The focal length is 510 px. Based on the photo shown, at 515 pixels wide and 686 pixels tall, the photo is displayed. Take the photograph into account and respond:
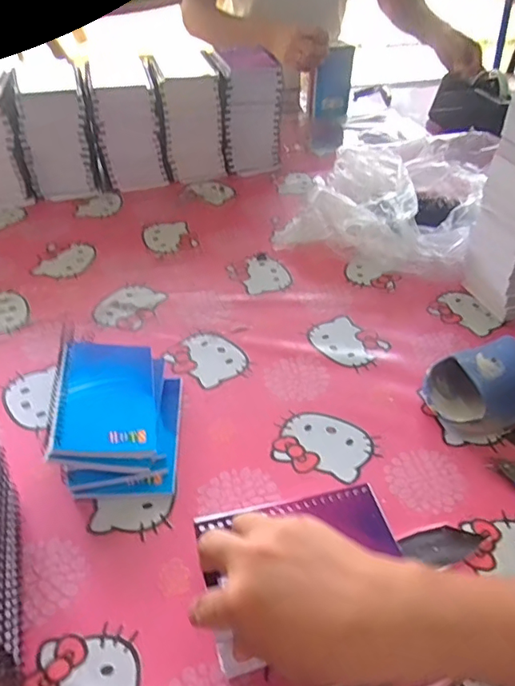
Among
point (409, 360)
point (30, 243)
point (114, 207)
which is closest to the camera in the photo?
point (409, 360)

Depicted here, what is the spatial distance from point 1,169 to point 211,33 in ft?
2.477

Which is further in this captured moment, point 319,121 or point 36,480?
point 319,121

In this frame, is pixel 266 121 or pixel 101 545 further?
pixel 266 121

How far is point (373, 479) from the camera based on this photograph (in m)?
0.447

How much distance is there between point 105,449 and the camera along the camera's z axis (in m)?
0.419

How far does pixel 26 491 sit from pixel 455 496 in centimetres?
35.9

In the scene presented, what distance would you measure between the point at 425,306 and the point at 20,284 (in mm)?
504

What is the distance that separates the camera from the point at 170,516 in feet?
1.367

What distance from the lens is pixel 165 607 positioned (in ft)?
1.195

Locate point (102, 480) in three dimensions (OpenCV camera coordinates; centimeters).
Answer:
(-12.8, 11.3, 42.5)

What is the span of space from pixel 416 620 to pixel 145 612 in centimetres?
20.6

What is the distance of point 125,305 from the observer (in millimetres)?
615

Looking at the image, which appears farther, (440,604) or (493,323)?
(493,323)

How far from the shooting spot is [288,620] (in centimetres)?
24.1

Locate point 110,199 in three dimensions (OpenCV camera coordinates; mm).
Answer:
(-228, -223, 801)

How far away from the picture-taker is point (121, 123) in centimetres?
77.2

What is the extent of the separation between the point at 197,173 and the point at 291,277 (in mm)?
307

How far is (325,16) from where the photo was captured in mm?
1275

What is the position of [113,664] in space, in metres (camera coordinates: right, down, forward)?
(-0.094, 0.210, 0.337)

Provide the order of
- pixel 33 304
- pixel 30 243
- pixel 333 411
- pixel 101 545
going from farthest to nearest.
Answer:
pixel 30 243
pixel 33 304
pixel 333 411
pixel 101 545

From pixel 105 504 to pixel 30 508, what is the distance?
0.192 feet

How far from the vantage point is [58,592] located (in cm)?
37.0
